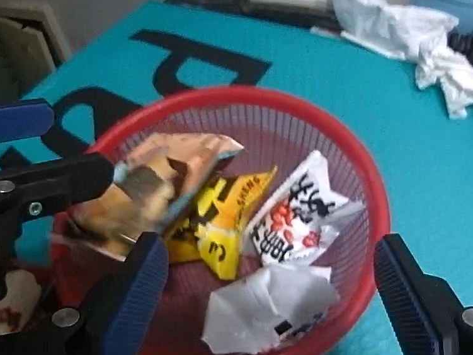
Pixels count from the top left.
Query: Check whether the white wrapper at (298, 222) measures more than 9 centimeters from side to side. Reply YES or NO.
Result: NO
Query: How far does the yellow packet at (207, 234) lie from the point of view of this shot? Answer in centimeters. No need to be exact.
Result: The camera sees the yellow packet at (207, 234) at a depth of 20 centimeters.
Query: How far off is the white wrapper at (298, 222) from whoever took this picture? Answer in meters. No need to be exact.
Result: The white wrapper at (298, 222) lies at roughly 0.21 meters from the camera.
